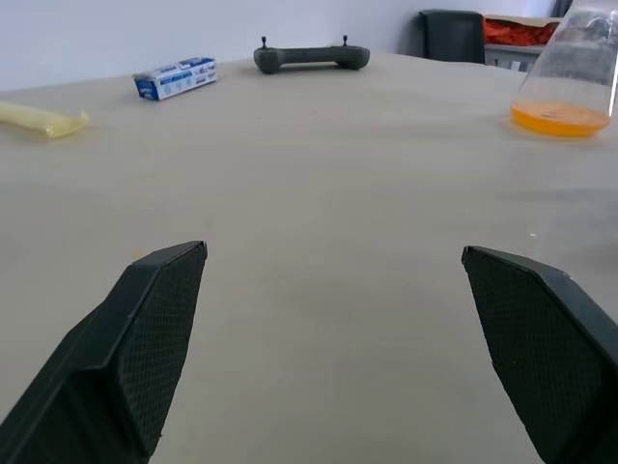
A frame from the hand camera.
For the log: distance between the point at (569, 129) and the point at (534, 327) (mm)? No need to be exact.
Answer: ~437 mm
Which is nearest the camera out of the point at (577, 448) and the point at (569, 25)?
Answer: The point at (577, 448)
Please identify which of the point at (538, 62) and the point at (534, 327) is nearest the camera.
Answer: The point at (534, 327)
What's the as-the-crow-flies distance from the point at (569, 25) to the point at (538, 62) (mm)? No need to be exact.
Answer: ~43 mm
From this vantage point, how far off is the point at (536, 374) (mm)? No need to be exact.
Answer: ~71 mm
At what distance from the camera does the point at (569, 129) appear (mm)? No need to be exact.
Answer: ~410 mm
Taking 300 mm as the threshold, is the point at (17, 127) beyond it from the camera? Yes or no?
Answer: Yes
